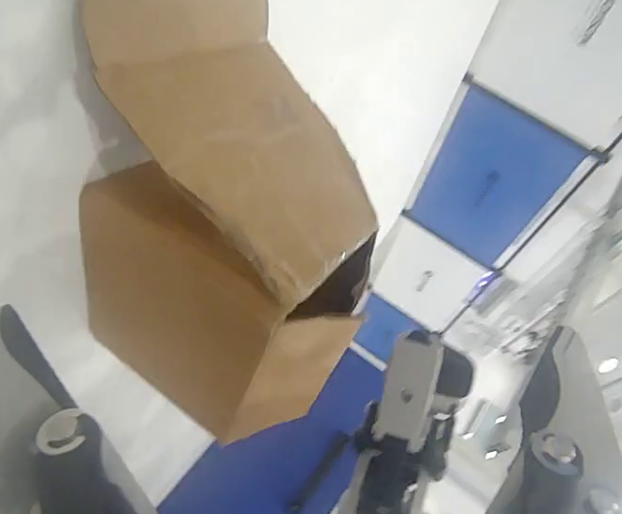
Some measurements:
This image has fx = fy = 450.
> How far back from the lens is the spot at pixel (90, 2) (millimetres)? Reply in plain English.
Along the camera's viewing axis, the spot at pixel (90, 2) is 118 mm out.
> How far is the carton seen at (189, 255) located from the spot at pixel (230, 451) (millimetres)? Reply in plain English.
A string stretched from the carton seen at (189, 255) to the spot at pixel (230, 451) would measure 529 mm.
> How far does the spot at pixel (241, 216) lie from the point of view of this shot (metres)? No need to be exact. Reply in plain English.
In this image, the depth of the spot at pixel (241, 216) is roughly 0.13 m.
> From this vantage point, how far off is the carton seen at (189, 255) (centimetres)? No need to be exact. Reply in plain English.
The depth of the carton seen at (189, 255) is 14 cm.
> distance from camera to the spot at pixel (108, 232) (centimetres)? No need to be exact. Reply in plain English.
The spot at pixel (108, 232) appears at a camera distance of 15 cm.
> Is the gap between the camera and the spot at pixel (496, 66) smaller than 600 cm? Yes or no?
yes
